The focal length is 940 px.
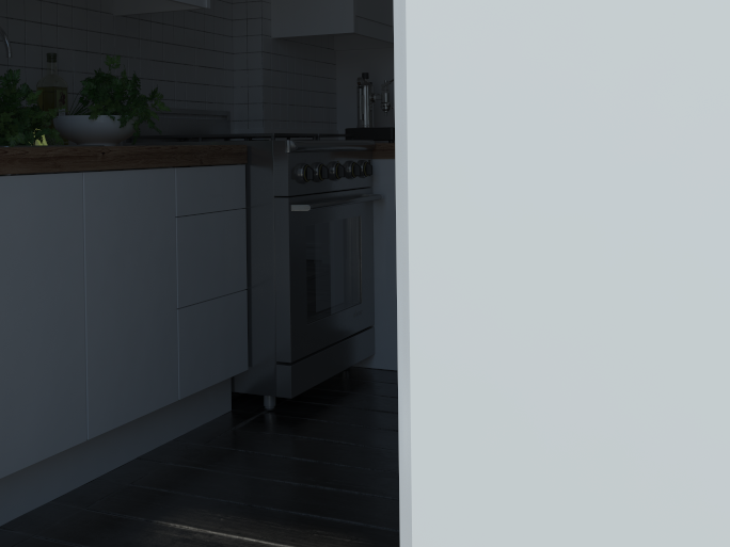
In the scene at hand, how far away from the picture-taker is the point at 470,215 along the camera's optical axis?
44 cm

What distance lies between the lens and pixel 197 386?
9.36ft

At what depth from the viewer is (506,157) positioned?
428 mm

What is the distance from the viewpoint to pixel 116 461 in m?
2.62

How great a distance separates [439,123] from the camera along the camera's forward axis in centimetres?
44

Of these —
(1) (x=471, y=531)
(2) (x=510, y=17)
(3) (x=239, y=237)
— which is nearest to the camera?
(2) (x=510, y=17)

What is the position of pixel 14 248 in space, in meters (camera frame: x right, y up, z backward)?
(-0.79, 0.06, -2.11)

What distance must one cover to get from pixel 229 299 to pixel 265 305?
0.14 metres

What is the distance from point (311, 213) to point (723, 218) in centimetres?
278

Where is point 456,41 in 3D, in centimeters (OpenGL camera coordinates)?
(4, 11, -43)

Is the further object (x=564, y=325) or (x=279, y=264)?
(x=279, y=264)

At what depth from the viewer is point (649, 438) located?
0.42m

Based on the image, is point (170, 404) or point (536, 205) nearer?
point (536, 205)

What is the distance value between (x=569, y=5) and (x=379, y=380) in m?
3.20

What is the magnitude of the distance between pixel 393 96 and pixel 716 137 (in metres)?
4.07

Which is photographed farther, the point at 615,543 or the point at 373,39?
the point at 373,39

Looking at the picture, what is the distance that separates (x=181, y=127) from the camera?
139 inches

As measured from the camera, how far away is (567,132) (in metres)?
0.42

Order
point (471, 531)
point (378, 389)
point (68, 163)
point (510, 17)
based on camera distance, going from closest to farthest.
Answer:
1. point (510, 17)
2. point (471, 531)
3. point (68, 163)
4. point (378, 389)

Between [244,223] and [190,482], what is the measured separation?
0.88 metres

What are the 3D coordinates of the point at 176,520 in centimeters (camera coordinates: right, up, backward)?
(-44, -57, -227)

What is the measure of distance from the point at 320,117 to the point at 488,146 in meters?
3.98

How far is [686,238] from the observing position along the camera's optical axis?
0.40 metres
